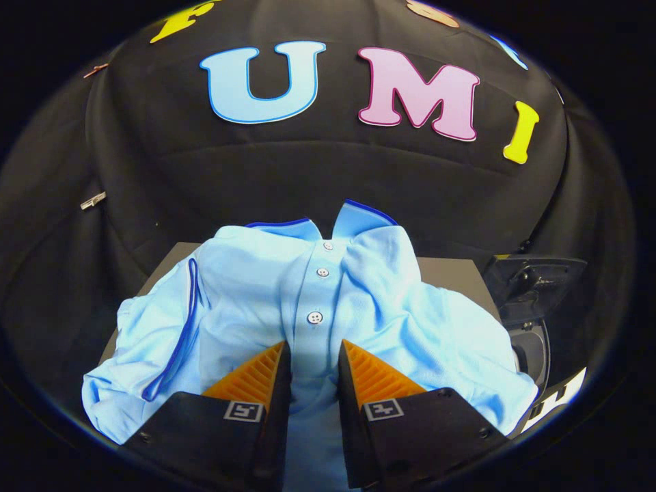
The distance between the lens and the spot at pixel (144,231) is 0.68 meters.
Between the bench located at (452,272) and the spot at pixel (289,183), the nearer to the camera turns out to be the bench located at (452,272).
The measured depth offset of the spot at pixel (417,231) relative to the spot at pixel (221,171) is 0.19 meters.
